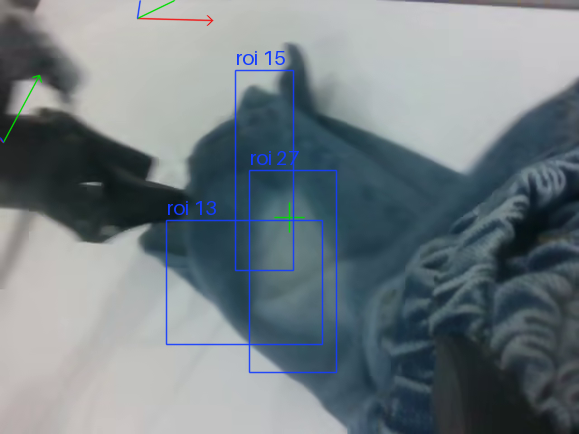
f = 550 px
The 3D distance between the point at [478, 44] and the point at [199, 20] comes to 0.32 m.
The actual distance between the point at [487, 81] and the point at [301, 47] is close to 0.18 m.
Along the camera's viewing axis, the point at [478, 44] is 0.38 m out.
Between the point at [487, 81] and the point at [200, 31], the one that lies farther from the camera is the point at [200, 31].
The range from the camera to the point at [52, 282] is 0.59 m.
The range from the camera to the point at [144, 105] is 0.60 m.
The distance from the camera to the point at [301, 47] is 0.49 m.
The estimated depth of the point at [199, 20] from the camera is 0.59 m.
